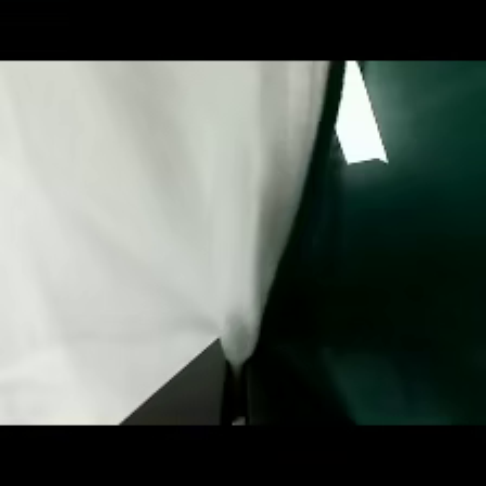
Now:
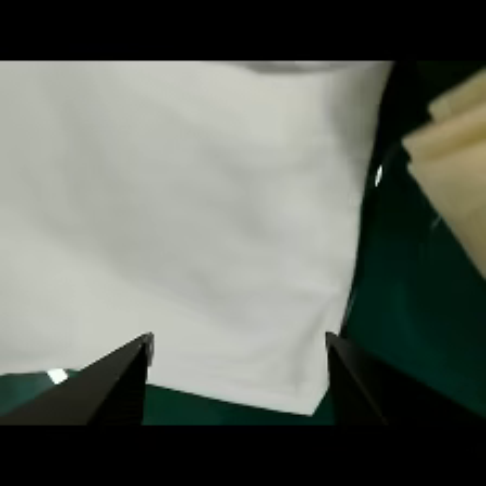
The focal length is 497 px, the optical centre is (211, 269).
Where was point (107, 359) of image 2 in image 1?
on the gripper
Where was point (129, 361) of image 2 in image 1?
on the gripper
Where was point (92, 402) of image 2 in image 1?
on the gripper
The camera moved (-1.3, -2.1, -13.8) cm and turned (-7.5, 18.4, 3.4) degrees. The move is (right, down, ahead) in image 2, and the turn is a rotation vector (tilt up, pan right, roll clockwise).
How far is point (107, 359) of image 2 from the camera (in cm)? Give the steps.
Same point in image 1: it moves with the camera, so can't triangulate
Depth by eye: about 14.3 cm
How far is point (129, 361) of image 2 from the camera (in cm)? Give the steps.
Same point in image 1: it moves with the camera, so can't triangulate
Depth by eye: about 14.1 cm
